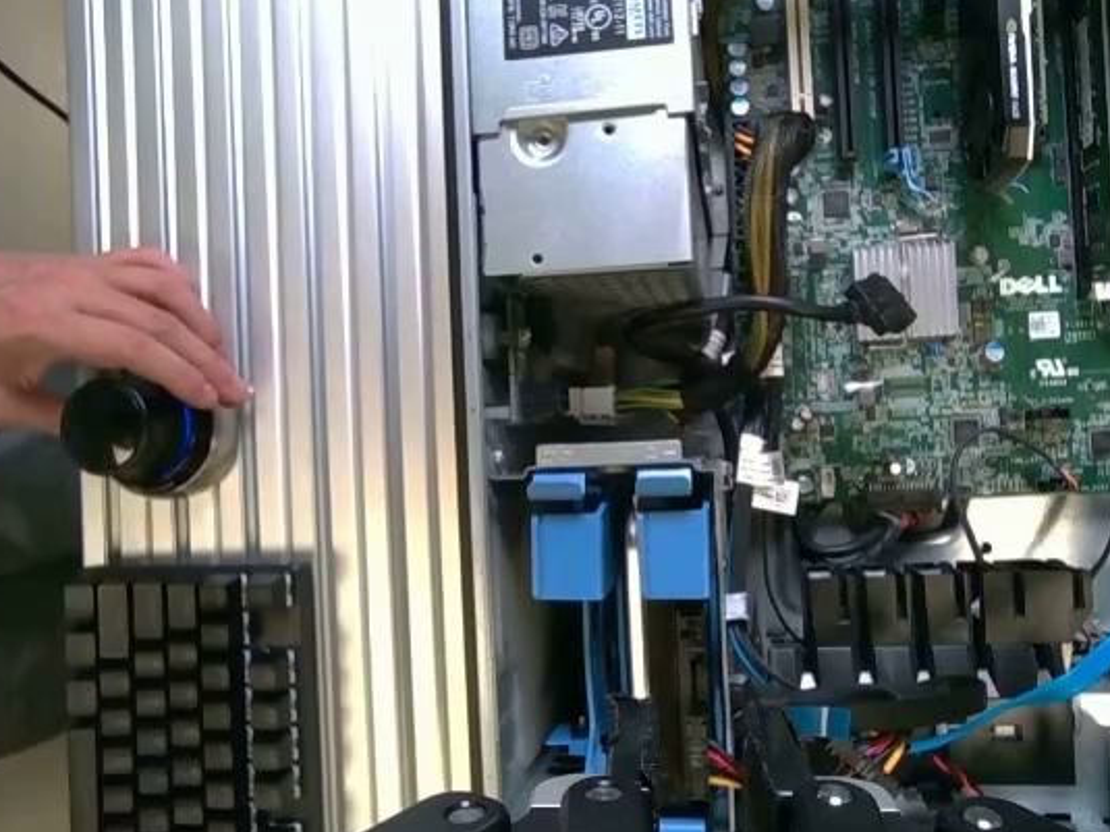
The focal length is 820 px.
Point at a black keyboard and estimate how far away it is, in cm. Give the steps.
Pixel: (193, 770)
Edge pixels: (68, 738), (317, 731)
Size in pixels = √((317 - 68)² + (738 - 731)²) = 249 px
True size ≈ 12.5 cm
Distance = focal length × true size / size in pixels = 820 × 12.5 / 249 = 41.2 cm
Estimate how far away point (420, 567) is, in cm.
42.4
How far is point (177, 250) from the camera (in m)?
0.445
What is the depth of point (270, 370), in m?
0.436
